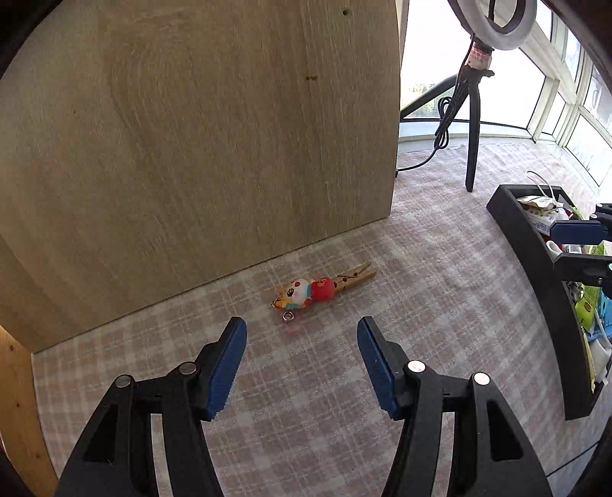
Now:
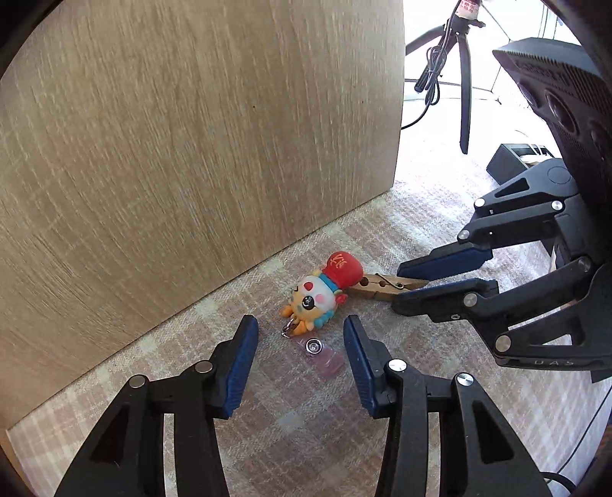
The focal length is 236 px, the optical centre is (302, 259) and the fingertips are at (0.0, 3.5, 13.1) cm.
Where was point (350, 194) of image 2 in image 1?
[352, 217]
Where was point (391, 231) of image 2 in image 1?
[378, 246]
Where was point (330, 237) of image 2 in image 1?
[333, 244]
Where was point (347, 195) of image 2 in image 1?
[349, 218]
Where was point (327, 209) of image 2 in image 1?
[333, 225]
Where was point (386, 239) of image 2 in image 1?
[373, 252]
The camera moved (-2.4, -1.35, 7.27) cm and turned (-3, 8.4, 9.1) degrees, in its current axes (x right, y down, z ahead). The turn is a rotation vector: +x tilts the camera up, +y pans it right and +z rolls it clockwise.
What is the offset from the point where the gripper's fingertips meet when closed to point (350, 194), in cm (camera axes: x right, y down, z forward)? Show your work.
Same point in image 1: (352, 217)
Lens distortion: small
Without the rotation = (352, 217) rotated by (3, -8.4, -9.1) degrees = (309, 200)
Shift in x = 309 - 350 = -41 px
Pixels from centre = 309 - 302 = 7 px
Depth = (focal length * move right - pixels from centre * move ahead) / shift = (236 * (-2.4) - 7 * 7.27) / (-41) = (-566.4 - 50.89) / (-41) = -617.29 / (-41) = 15.1 cm
Right of the camera: about 3.2 cm
Down from the camera: about -4.4 cm
Offset = (right, down, depth) - fingertips = (3.2, -4.4, 15.1) - (0.0, 3.5, 13.1) = (3.2, -7.9, 2.0) cm
Is that point where the fingertips would close? no
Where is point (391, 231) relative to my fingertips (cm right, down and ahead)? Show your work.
Same point in image 1: (378, 246)
Lens distortion: small
Without the rotation = (378, 246) rotated by (3, -8.4, -9.1) degrees = (338, 225)
Shift in x = 338 - 391 = -53 px
Pixels from centre = 338 - 302 = 36 px
Depth = (focal length * move right - pixels from centre * move ahead) / shift = (236 * (-2.4) - 36 * 7.27) / (-53) = (-566.4 - 261.72) / (-53) = -828.12 / (-53) = 15.6 cm
Right of the camera: about 6.3 cm
Down from the camera: about -2.0 cm
Offset = (right, down, depth) - fingertips = (6.3, -2.0, 15.6) - (0.0, 3.5, 13.1) = (6.3, -5.5, 2.5) cm
Is that point where the fingertips would close? no
